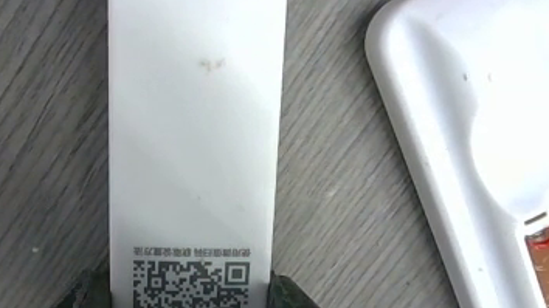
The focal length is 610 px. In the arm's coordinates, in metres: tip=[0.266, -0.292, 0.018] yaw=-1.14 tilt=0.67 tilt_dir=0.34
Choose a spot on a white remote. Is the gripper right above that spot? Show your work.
White remote: at (197, 147)
Where the gripper would land: (189, 286)
Error right in the image ≈ 0.000 m
Error up in the image ≈ 0.036 m
Image right, in the arm's axes = (cos(yaw), sin(yaw)) = (cos(-1.14), sin(-1.14)) = (0.418, -0.909)
Image up, in the arm's axes = (-sin(yaw), cos(yaw)) = (0.909, 0.418)
Move = error right × image right + error up × image up = 0.000 × (0.418, -0.909) + 0.036 × (0.909, 0.418) = (0.033, 0.015) m
New position = tip + move = (0.266, -0.292) + (0.033, 0.015) = (0.299, -0.277) m
Length of the move = √(0.033² + 0.015²) = 0.036 m
Lined up (within 0.02 m)? 0.036 ≥ 0.02, so no
